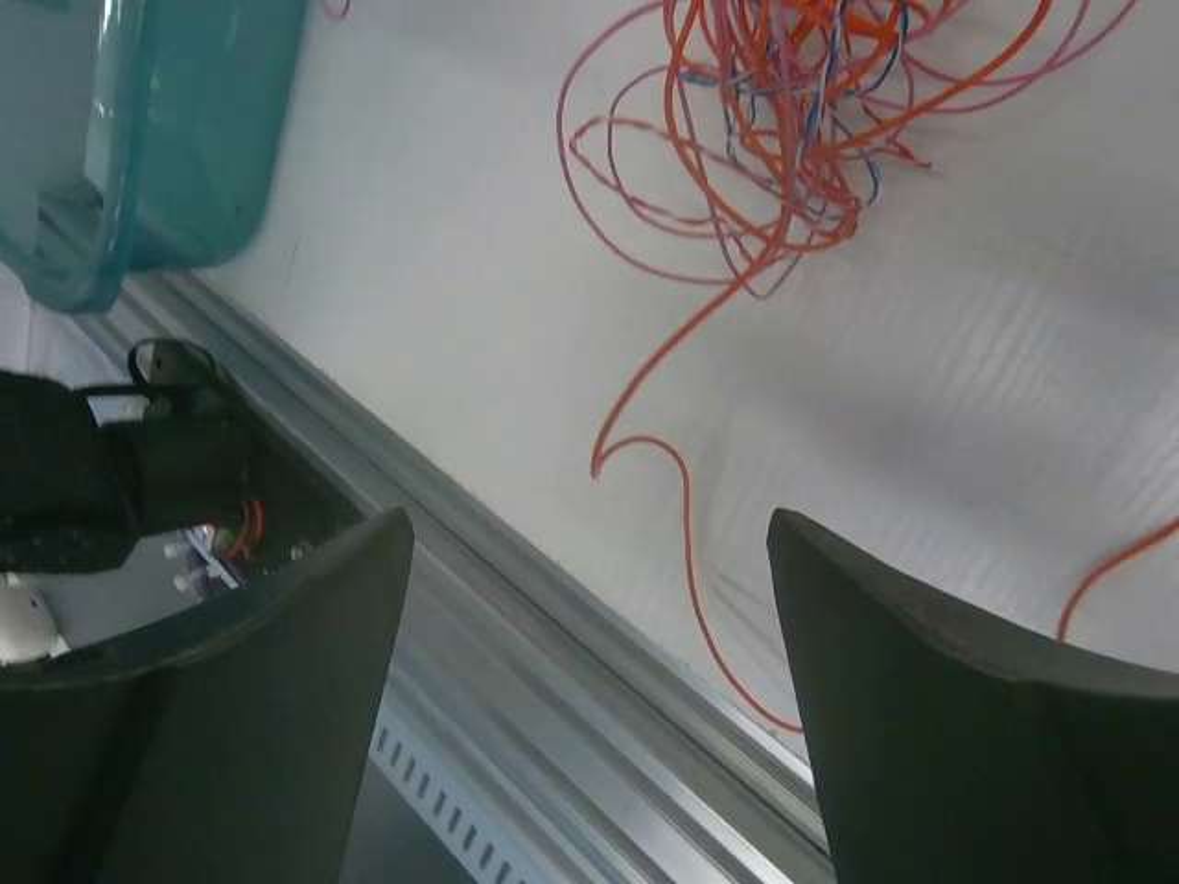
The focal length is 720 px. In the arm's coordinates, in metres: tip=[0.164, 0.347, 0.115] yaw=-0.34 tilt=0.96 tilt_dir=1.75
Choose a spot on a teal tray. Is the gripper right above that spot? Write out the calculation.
Teal tray: at (144, 105)
Where the gripper would land: (776, 479)
Gap right in the image ≈ -0.241 m
Gap up in the image ≈ 0.146 m
Image right, in the arm's axes = (cos(yaw), sin(yaw)) = (cos(-0.34), sin(-0.34)) = (0.943, -0.333)
Image up, in the arm's axes = (-sin(yaw), cos(yaw)) = (0.333, 0.943)
Move = gap right * image right + gap up * image up = -0.241 * (0.943, -0.333) + 0.146 * (0.333, 0.943) = (-0.179, 0.218) m
New position = tip + move = (0.164, 0.347) + (-0.179, 0.218) = (-0.015, 0.565) m
Distance to move = sqrt((-0.179)^2 + 0.218^2) = 0.282 m
Lined up (within 0.02 m)? 0.282 >= 0.02, so no
